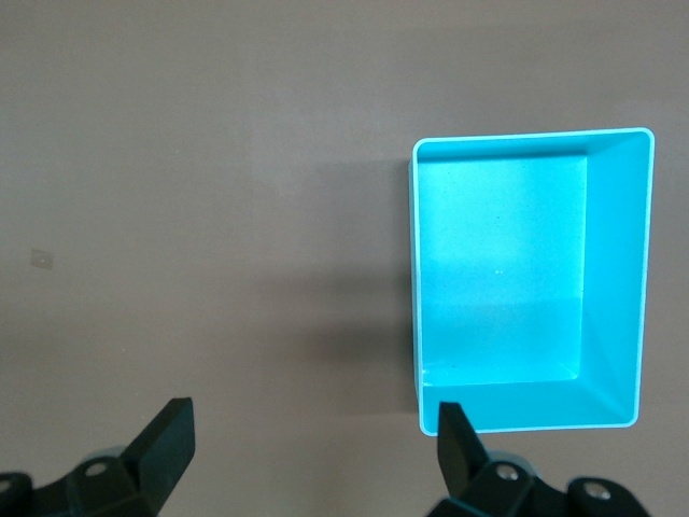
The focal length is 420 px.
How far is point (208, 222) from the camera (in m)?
0.522
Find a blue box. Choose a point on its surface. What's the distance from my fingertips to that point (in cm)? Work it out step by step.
Where the fingertips would meet: at (319, 412), depth ~ 16.4 cm
Blue box: at (530, 223), depth ~ 52.1 cm
Ahead = object depth - fingertip depth = 52.1 - 16.4 = 35.7 cm
Right of the fingertips ~ 24.0 cm
Down from the fingertips ~ -10.6 cm
Total distance = sqrt(ahead**2 + right**2 + down**2) = sqrt(35.7**2 + 24.0**2 + (-10.6)**2) = 44.3 cm
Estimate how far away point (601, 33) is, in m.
0.487
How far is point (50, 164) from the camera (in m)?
0.513
